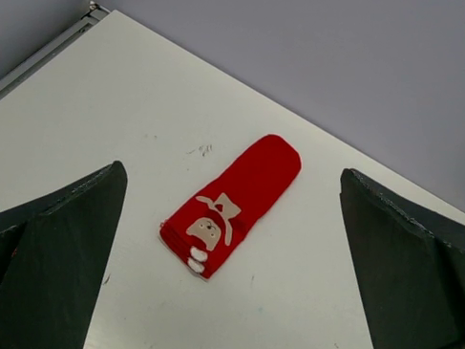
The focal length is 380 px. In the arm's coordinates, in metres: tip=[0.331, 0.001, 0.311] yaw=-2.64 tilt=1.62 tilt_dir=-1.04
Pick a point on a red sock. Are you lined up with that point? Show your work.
Red sock: at (213, 223)
Where the gripper would land, going straight down: (102, 343)
Gap right in the picture: about 0.095 m
Gap up in the picture: about 0.142 m
Picture right, in the arm's axes = (cos(yaw), sin(yaw)) = (cos(-2.64), sin(-2.64)) = (-0.877, -0.481)
Picture up, in the arm's axes = (-sin(yaw), cos(yaw)) = (0.481, -0.877)
Move = gap right * picture right + gap up * picture up = 0.095 * (-0.877, -0.481) + 0.142 * (0.481, -0.877) = (-0.015, -0.170) m
New position = tip + move = (0.331, 0.001) + (-0.015, -0.170) = (0.316, -0.169) m
Distance to move = sqrt((-0.015)^2 + (-0.170)^2) = 0.171 m
Lined up (within 0.02 m)? 0.171 >= 0.02, so no
